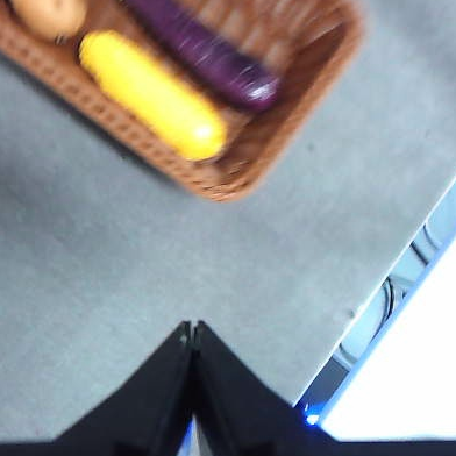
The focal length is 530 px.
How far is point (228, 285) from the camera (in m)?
0.464
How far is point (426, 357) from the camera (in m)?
0.472
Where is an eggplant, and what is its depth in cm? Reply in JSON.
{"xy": [228, 71], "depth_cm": 46.5}
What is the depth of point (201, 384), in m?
0.103
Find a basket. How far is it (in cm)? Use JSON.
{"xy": [275, 7], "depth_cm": 48.2}
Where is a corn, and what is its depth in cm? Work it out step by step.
Location: (130, 77)
Endpoints: (82, 41), (221, 148)
Size in the image = sqrt((221 - 82)**2 + (148 - 41)**2) = 175 px
Actual size ~ 14.6 cm
Distance = focal length * actual size / size in the image = 530 * 14.6 / 175 = 44.2 cm
